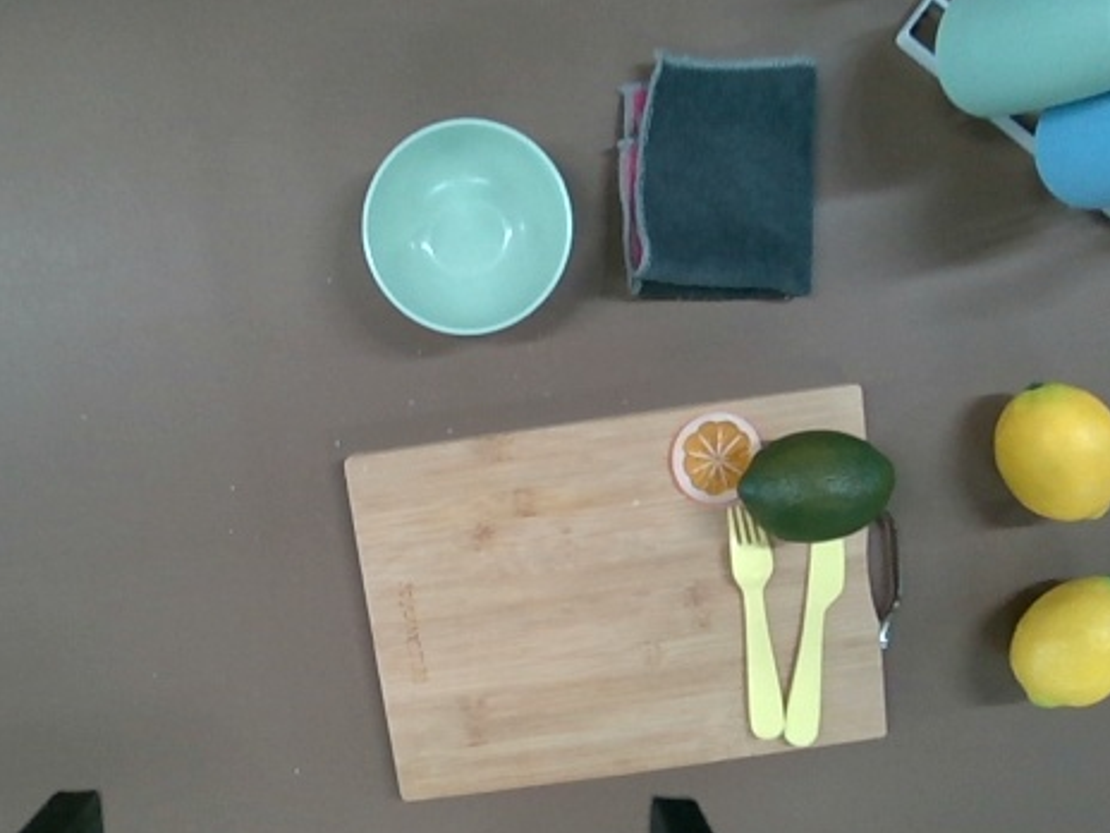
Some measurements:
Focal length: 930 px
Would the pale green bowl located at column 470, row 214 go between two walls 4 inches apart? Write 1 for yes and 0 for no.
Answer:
0
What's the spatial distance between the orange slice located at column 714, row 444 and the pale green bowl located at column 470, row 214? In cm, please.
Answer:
approx 20.8 centimeters
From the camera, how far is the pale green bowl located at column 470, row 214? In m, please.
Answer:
0.564 meters.
